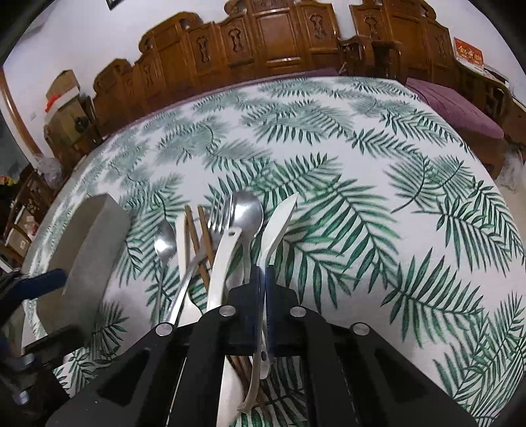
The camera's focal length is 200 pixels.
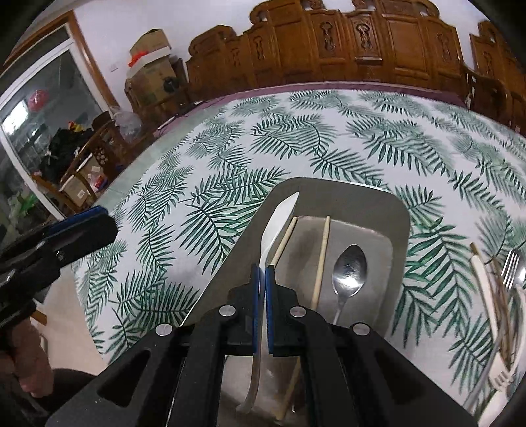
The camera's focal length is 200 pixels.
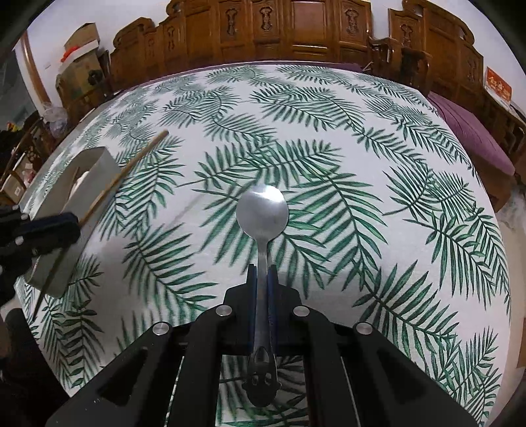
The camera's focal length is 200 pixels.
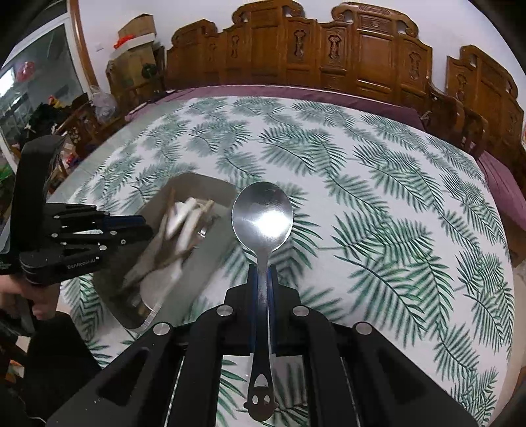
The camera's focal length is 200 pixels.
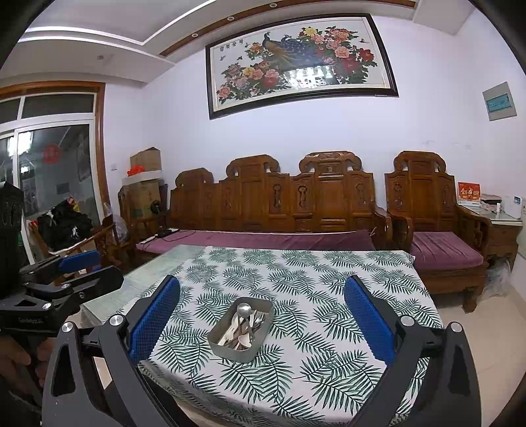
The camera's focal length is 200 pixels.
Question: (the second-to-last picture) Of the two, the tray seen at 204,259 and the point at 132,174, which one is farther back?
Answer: The point at 132,174

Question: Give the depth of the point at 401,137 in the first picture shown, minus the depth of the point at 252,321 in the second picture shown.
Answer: 14.6cm

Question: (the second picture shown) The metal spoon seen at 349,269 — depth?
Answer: 14.8cm

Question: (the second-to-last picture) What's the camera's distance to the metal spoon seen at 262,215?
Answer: 14.5cm

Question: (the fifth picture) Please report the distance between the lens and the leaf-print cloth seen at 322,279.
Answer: 74.3cm

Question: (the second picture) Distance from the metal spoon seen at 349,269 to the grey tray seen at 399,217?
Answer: 6.0cm

